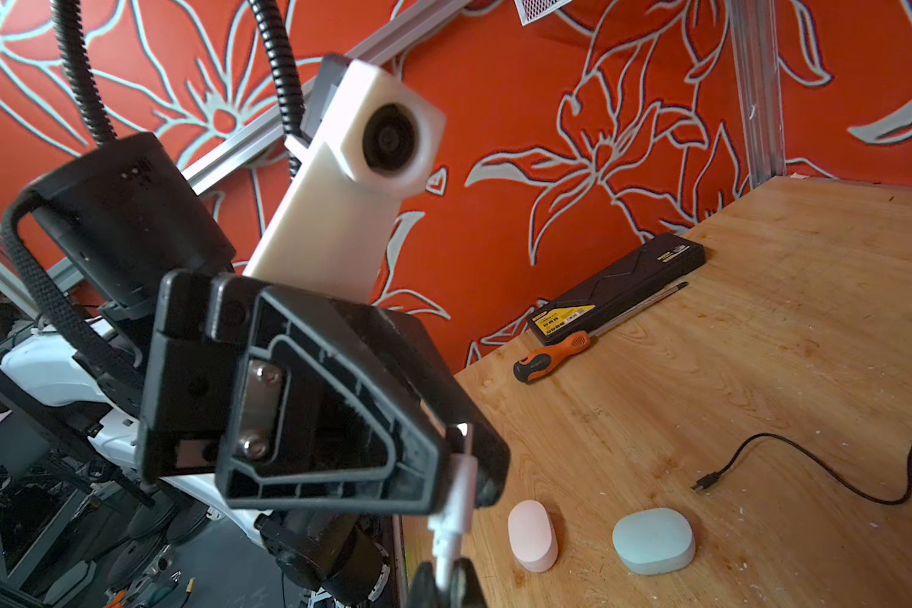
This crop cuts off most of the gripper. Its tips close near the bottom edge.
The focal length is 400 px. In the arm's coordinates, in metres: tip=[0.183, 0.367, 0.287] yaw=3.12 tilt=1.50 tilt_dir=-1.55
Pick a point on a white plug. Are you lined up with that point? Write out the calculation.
White plug: at (454, 520)
Spot straight below the gripper: (449, 583)
Gap right in the image ~ 0.007 m
Gap up in the image ~ 0.005 m
Image right, in the arm's axes = (cos(yaw), sin(yaw)) = (cos(3.12), sin(3.12)) = (-1.000, 0.022)
Image up, in the arm's axes = (-sin(yaw), cos(yaw)) = (-0.022, -1.000)
Move = gap right * image right + gap up * image up = 0.007 * (-1.000, 0.022) + 0.005 * (-0.022, -1.000) = (-0.007, -0.005) m
New position = tip + move = (0.183, 0.367) + (-0.007, -0.005) = (0.176, 0.362) m
Length of the move = sqrt((-0.007)**2 + (-0.005)**2) = 0.009 m
Lined up (within 0.02 m)? 0.009 < 0.02, so yes
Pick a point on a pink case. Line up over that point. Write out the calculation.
Pink case: at (533, 535)
Spot straight below the gripper: (449, 583)
Gap right in the image ~ -0.037 m, after correcting for the viewing angle (in raw pixels, the point is right of the landing spot)
Gap up in the image ~ 0.184 m
Image right, in the arm's axes = (cos(yaw), sin(yaw)) = (cos(3.12), sin(3.12)) = (-1.000, 0.022)
Image up, in the arm's axes = (-sin(yaw), cos(yaw)) = (-0.022, -1.000)
Move = gap right * image right + gap up * image up = -0.037 * (-1.000, 0.022) + 0.184 * (-0.022, -1.000) = (0.033, -0.185) m
New position = tip + move = (0.183, 0.367) + (0.033, -0.185) = (0.216, 0.182) m
Length of the move = sqrt(0.033**2 + (-0.185)**2) = 0.188 m
Lined up before moving (within 0.02 m)? 0.188 >= 0.02, so no
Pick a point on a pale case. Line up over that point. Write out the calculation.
Pale case: at (653, 541)
Spot straight below the gripper: (449, 583)
Gap right in the image ~ 0.058 m
Gap up in the image ~ 0.149 m
Image right, in the arm's axes = (cos(yaw), sin(yaw)) = (cos(3.12), sin(3.12)) = (-1.000, 0.022)
Image up, in the arm's axes = (-sin(yaw), cos(yaw)) = (-0.022, -1.000)
Move = gap right * image right + gap up * image up = 0.058 * (-1.000, 0.022) + 0.149 * (-0.022, -1.000) = (-0.061, -0.148) m
New position = tip + move = (0.183, 0.367) + (-0.061, -0.148) = (0.122, 0.219) m
Length of the move = sqrt((-0.061)**2 + (-0.148)**2) = 0.160 m
Lined up before moving (within 0.02 m)? 0.160 >= 0.02, so no
